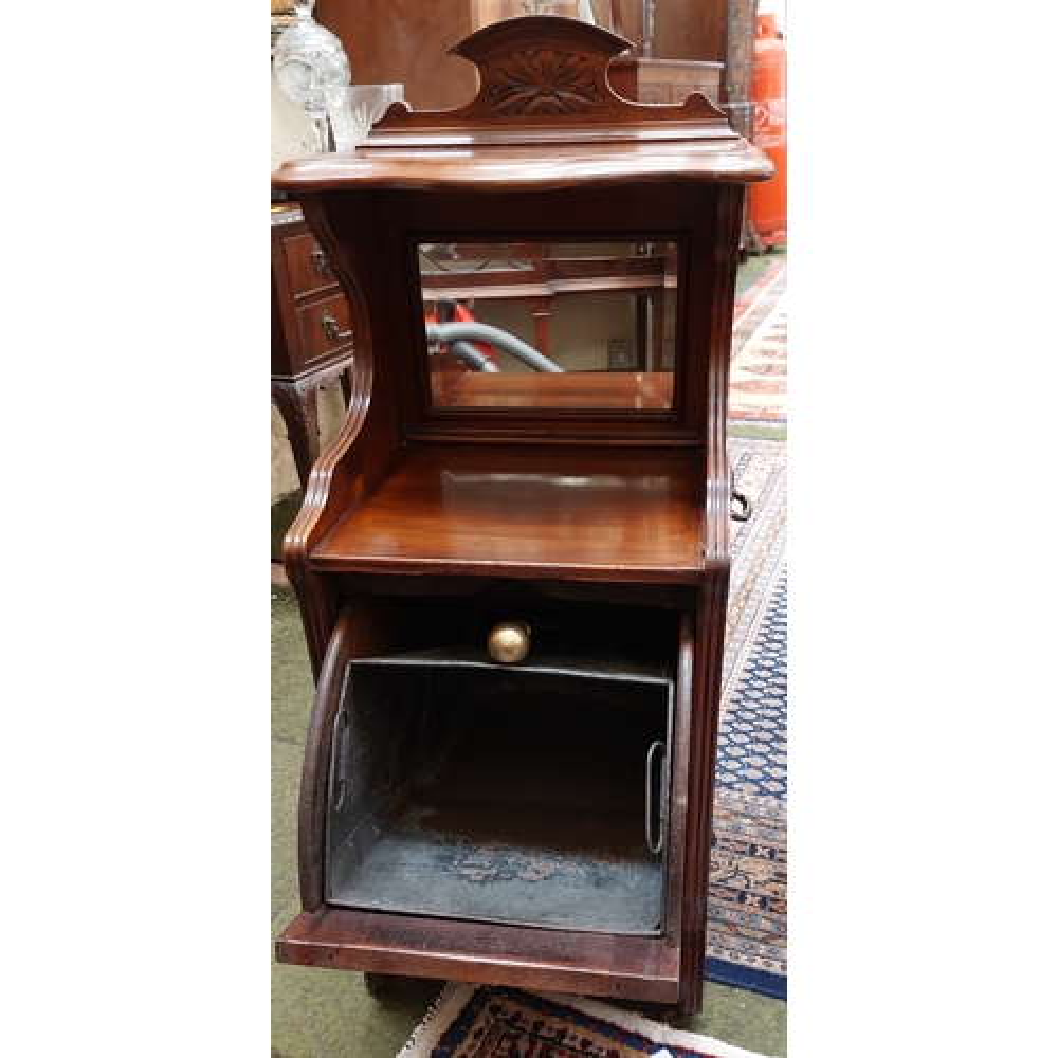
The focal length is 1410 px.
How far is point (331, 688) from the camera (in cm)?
117.6
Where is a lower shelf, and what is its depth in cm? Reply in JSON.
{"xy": [483, 953], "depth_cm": 109.6}
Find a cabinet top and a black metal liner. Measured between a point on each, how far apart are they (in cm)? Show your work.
Cabinet top: at (536, 125), depth ≈ 121.1 cm
Black metal liner: at (502, 790), depth ≈ 132.6 cm
Offset in the image plane ≈ 59.3 cm
Depth offset = 132.6 − 121.1 = 11.5 cm
Total distance = √(offset in the image plane² + depth offset²) = √(59.3² + 11.5²) = 60.4 cm
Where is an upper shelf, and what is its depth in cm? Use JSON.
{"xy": [527, 517], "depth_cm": 123.9}
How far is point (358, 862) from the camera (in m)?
1.203
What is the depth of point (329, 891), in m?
1.147
